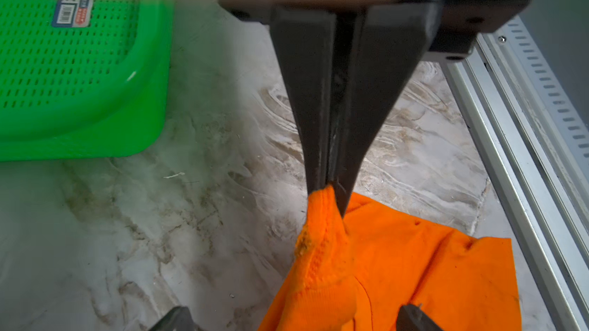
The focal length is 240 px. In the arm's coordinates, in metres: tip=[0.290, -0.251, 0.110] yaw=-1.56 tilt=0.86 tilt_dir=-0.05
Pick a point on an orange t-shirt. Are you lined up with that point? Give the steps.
Orange t-shirt: at (379, 259)
Where the gripper would land, going straight down: (297, 315)
Offset right in the picture ≈ 0.071 m
Offset up in the picture ≈ 0.027 m
Picture right, in the arm's axes = (cos(yaw), sin(yaw)) = (cos(-1.56), sin(-1.56)) = (0.011, -1.000)
Picture up, in the arm's axes = (-sin(yaw), cos(yaw)) = (1.000, 0.011)
Move = offset right × picture right + offset up × picture up = 0.071 × (0.011, -1.000) + 0.027 × (1.000, 0.011) = (0.028, -0.071) m
Target = tip + move = (0.290, -0.251) + (0.028, -0.071) = (0.318, -0.322) m
Length of the move = √(0.028² + (-0.071)²) = 0.076 m
Lined up (within 0.02 m)? 0.076 ≥ 0.02, so no
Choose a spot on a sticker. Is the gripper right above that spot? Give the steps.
Sticker: at (74, 2)
Where the gripper would land, going straight down: (297, 315)
Offset right in the picture ≈ -0.241 m
Offset up in the picture ≈ 0.282 m
Picture right, in the arm's axes = (cos(yaw), sin(yaw)) = (cos(-1.56), sin(-1.56)) = (0.011, -1.000)
Picture up, in the arm's axes = (-sin(yaw), cos(yaw)) = (1.000, 0.011)
Move = offset right × picture right + offset up × picture up = -0.241 × (0.011, -1.000) + 0.282 × (1.000, 0.011) = (0.279, 0.244) m
Target = tip + move = (0.290, -0.251) + (0.279, 0.244) = (0.569, -0.007) m
Length of the move = √(0.279² + 0.244²) = 0.371 m
Lined up (within 0.02 m)? 0.371 ≥ 0.02, so no
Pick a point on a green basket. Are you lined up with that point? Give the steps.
Green basket: at (49, 117)
Where the gripper would land, going straight down: (297, 315)
Offset right in the picture ≈ -0.129 m
Offset up in the picture ≈ 0.085 m
Picture right, in the arm's axes = (cos(yaw), sin(yaw)) = (cos(-1.56), sin(-1.56)) = (0.011, -1.000)
Picture up, in the arm's axes = (-sin(yaw), cos(yaw)) = (1.000, 0.011)
Move = offset right × picture right + offset up × picture up = -0.129 × (0.011, -1.000) + 0.085 × (1.000, 0.011) = (0.084, 0.130) m
Target = tip + move = (0.290, -0.251) + (0.084, 0.130) = (0.374, -0.121) m
Length of the move = √(0.084² + 0.130²) = 0.155 m
Lined up (within 0.02 m)? 0.155 ≥ 0.02, so no
